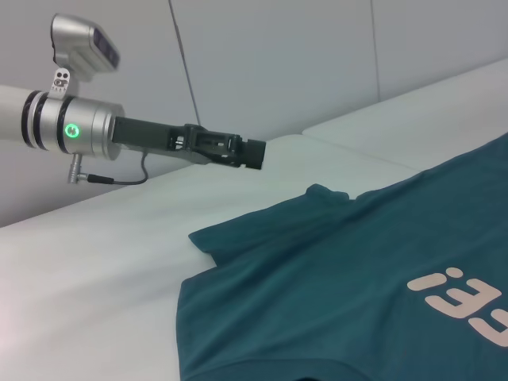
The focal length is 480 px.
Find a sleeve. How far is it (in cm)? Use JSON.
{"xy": [235, 237], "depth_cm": 56.5}
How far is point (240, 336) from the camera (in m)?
0.395
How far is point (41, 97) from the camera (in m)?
0.417
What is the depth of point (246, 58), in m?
0.884
